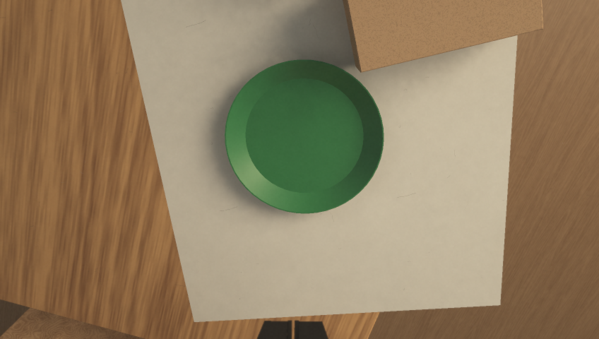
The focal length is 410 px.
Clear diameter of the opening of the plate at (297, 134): 170 millimeters
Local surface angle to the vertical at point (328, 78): 57 degrees
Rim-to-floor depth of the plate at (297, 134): 13 millimeters
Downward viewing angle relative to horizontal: 70 degrees
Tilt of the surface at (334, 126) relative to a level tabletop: 0 degrees
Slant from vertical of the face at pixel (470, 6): 90 degrees
